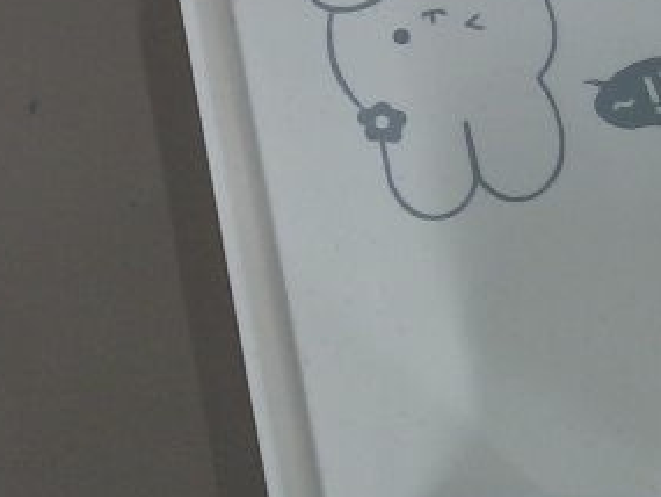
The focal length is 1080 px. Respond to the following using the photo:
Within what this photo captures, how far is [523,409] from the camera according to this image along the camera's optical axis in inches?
9.55

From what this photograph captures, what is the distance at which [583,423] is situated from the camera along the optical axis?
0.24 meters

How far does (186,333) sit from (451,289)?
60 millimetres

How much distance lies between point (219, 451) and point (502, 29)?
115 mm

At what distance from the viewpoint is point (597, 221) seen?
247 mm

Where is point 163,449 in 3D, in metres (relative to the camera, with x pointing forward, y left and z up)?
(0.238, 0.036, -0.043)

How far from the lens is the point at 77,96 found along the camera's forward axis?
24.3 centimetres

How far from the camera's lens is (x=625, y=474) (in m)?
0.24

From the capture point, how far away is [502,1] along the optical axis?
0.25 metres

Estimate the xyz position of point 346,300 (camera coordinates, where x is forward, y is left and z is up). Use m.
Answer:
(0.242, -0.004, -0.011)

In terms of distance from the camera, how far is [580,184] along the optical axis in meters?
0.25

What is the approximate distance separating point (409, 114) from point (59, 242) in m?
0.08

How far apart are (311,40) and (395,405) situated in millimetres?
84

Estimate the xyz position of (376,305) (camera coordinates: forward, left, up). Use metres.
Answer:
(0.242, -0.010, -0.012)

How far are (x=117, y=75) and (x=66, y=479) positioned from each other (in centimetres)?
9.0

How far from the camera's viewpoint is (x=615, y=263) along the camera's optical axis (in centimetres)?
24.7

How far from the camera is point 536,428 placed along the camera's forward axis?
24.3 centimetres

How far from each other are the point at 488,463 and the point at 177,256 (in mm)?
82
